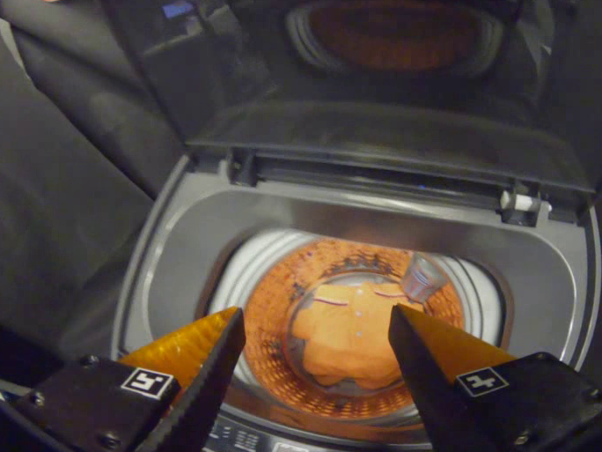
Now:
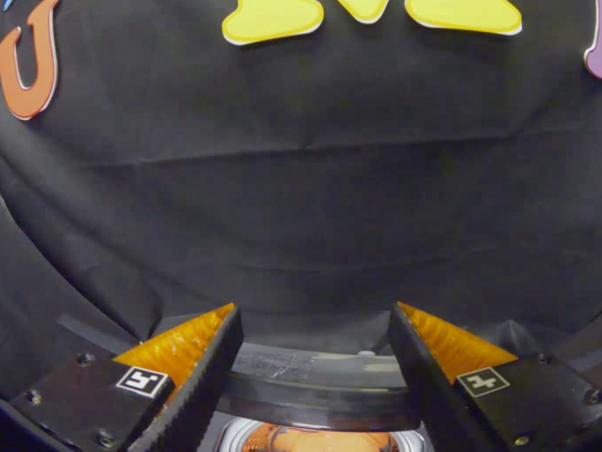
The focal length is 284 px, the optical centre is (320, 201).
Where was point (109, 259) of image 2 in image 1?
[137, 112]
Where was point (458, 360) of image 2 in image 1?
on the gripper
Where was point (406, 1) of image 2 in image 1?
out of view
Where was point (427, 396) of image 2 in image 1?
on the gripper
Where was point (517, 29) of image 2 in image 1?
out of view
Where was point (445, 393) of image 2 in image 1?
on the gripper
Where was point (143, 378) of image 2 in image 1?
on the gripper
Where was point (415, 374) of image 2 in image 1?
on the gripper
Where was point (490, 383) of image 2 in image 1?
on the gripper
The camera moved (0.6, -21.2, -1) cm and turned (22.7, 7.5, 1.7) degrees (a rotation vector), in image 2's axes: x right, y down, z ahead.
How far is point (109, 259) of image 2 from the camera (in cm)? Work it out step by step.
Same point in image 1: (137, 112)
Lens distortion: too large to triangulate
Estimated depth ≈ 64.1 cm
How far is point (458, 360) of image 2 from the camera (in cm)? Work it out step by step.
Same point in image 1: it moves with the camera, so can't triangulate
Estimated depth ≈ 8.4 cm
